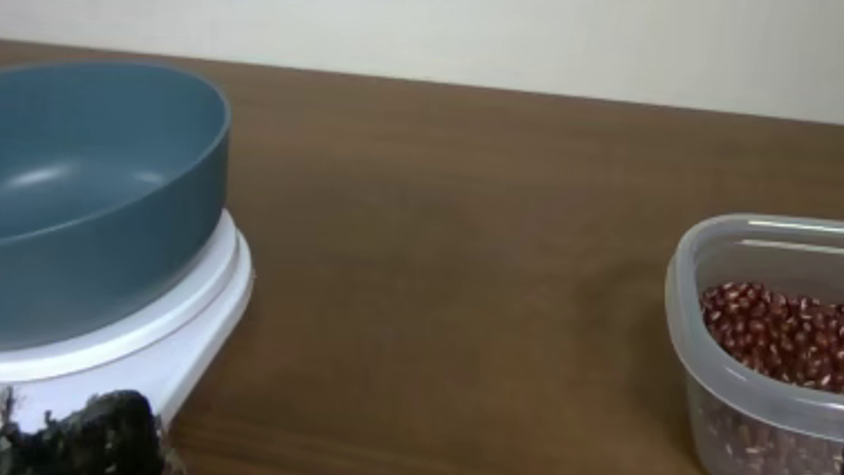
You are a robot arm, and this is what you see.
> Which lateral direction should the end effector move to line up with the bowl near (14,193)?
left
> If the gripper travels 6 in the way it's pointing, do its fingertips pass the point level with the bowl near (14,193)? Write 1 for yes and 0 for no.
0
